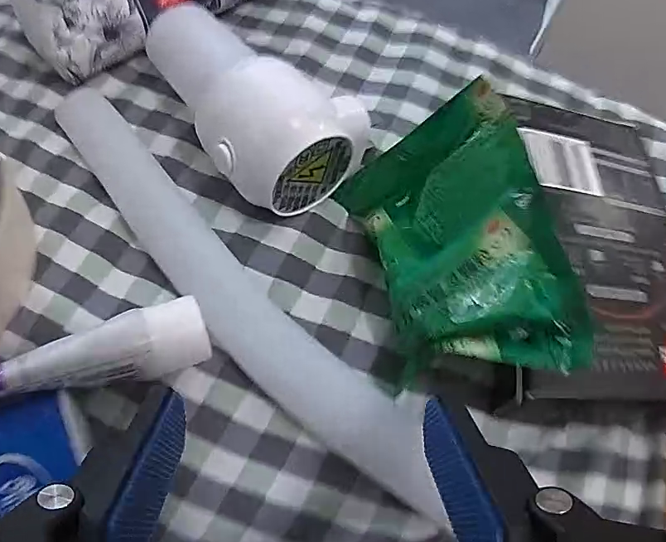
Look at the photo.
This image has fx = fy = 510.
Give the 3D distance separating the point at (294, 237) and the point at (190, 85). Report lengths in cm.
Looks like 6.6 centimetres.
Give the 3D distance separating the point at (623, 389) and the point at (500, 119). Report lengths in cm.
Looks like 8.9 centimetres.
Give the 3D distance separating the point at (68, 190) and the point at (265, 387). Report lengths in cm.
Looks like 10.1 centimetres.
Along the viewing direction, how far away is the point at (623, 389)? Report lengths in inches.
Its depth is about 5.2 inches.
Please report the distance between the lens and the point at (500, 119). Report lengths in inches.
It's 5.6 inches away.
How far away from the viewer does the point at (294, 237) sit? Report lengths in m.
About 0.170 metres from the camera.
